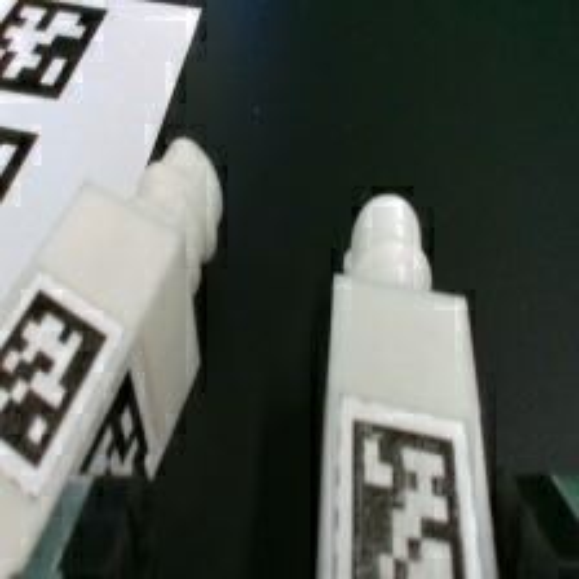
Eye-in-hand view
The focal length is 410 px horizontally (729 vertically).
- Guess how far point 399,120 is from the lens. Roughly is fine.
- Approximately 17 cm
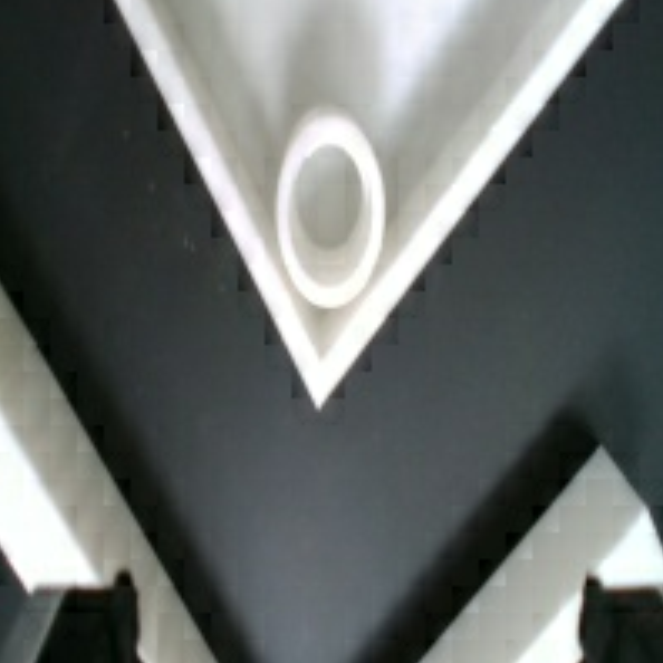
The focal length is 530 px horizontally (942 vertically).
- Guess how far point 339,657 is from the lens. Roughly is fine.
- Approximately 21 cm
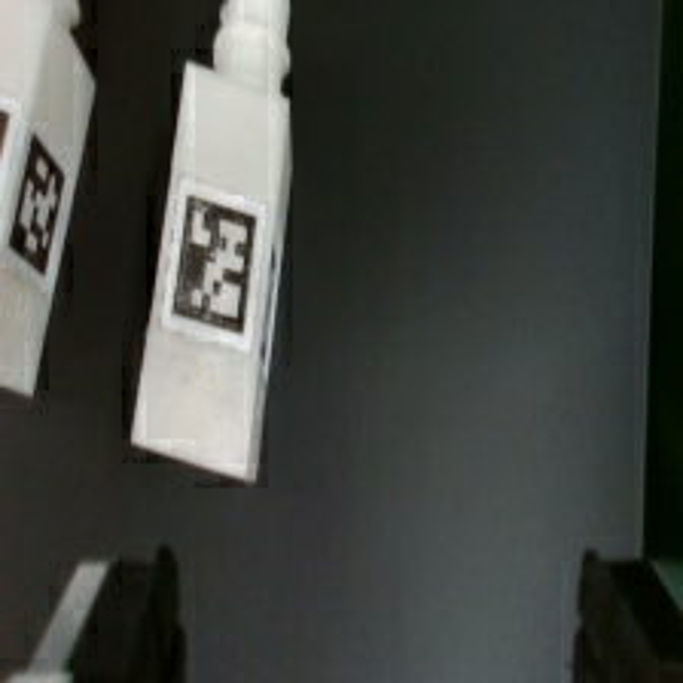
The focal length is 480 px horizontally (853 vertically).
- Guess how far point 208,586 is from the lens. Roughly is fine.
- Approximately 15 cm
